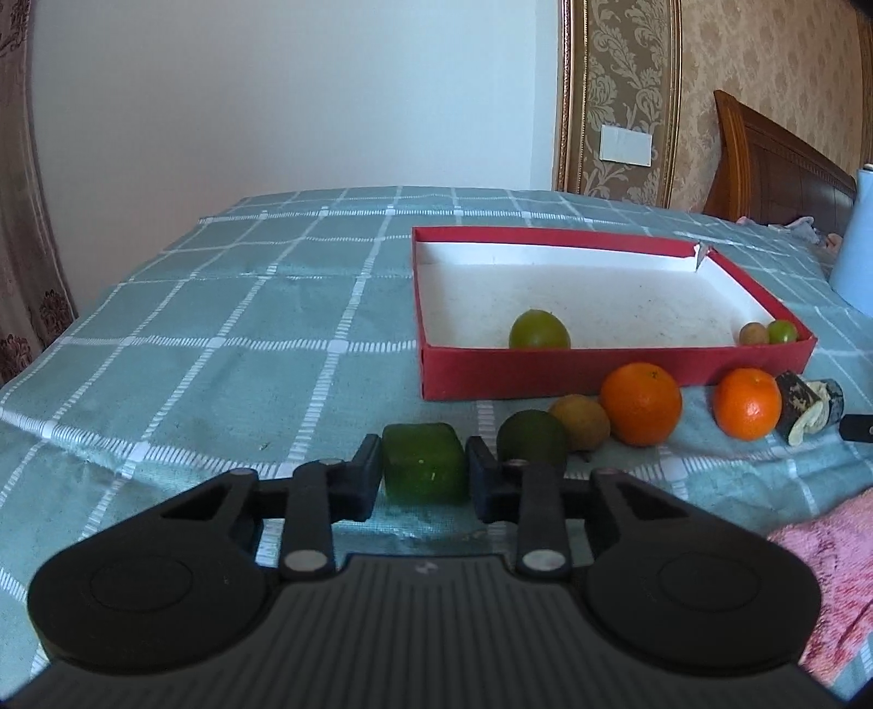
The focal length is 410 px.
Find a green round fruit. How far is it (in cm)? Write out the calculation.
Pixel: (538, 328)
Edge pixels: (512, 328), (566, 329)
Span in the image = sqrt((566 - 512)^2 + (329 - 328)^2) = 54 px
Actual span: about 3.0 cm
Distance from the camera = focal length * actual span / span in the image = 410 * 3.0 / 54 = 22.8 cm
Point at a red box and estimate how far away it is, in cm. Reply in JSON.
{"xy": [626, 296], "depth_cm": 31.6}
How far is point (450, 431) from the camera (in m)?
0.15
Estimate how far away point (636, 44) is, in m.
0.69
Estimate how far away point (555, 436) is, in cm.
15.6
